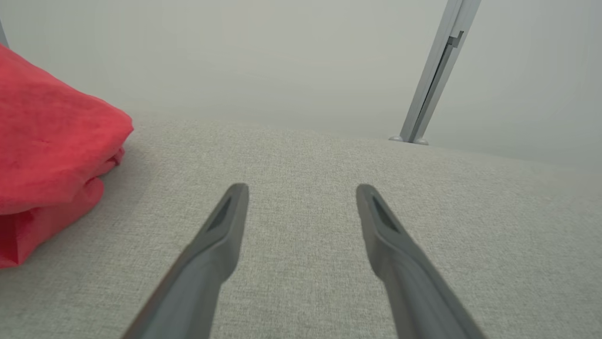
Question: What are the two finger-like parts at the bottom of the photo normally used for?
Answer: They are used for gripping and picking up objects.

Question: Where along the depth axis is the point at pixel x=13, y=152, counting from the camera in cm? Roughly is fine. Answer in JSON.
Answer: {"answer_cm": 16}

Question: At what distance from the camera does the point at x=528, y=286 appear in cm? Roughly is fine. Answer in JSON.
Answer: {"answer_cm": 22}

Question: How far from the point at x=423, y=318 is the point at pixel x=13, y=152 in cm? Roughly is fine. Answer in JSON.
Answer: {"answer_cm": 21}

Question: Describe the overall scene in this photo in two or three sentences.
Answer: Two grey gripper fingers reach in from the bottom of the view over a flat, speckled grey surface. A bunched piece of red fabric lies at the left edge. Behind the surface is a plain pale backdrop, with a slanted metal post standing at the upper right.

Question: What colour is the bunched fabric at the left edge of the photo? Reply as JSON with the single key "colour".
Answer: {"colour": "red"}

Question: What's the camera's distance to the point at x=158, y=88 in cm? Roughly is fine. Answer in JSON.
Answer: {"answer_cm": 71}

